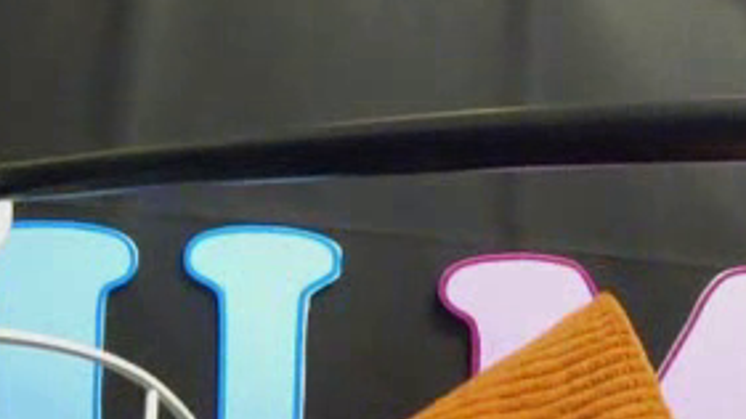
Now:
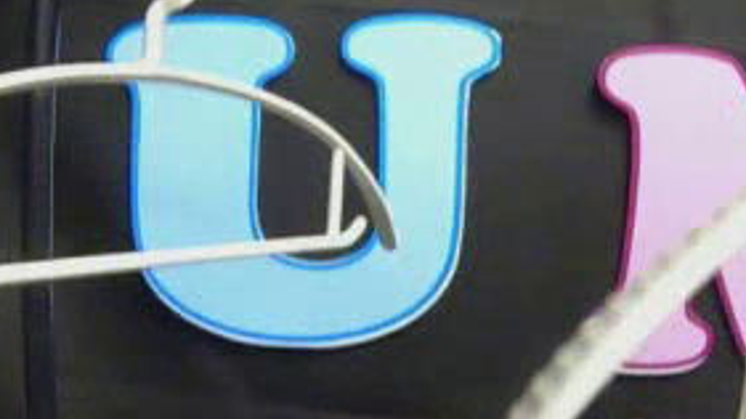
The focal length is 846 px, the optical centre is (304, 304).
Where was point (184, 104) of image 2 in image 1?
[19, 321]
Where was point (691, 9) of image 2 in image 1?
[539, 215]
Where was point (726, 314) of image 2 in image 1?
out of view
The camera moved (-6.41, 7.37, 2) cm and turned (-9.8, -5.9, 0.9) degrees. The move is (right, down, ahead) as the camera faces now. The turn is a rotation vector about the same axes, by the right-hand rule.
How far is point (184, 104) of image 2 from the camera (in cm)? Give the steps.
Same point in image 1: (19, 321)
Lens distortion: too large to triangulate
Depth by eye ≈ 70.2 cm
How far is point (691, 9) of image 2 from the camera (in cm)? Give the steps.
Same point in image 1: (539, 215)
Lens distortion: too large to triangulate
Depth by eye ≈ 63.2 cm
